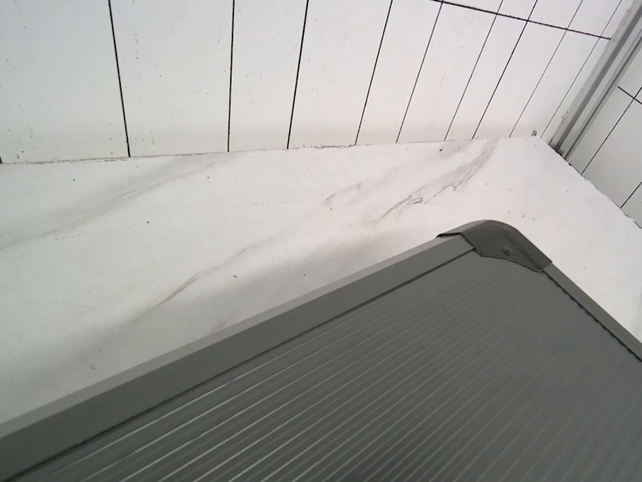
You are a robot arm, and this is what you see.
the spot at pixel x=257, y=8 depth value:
33.9 centimeters
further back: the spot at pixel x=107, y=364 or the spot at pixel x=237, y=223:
the spot at pixel x=237, y=223
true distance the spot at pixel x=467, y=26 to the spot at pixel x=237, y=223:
30.5 centimeters
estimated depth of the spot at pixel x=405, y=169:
42.8 centimeters
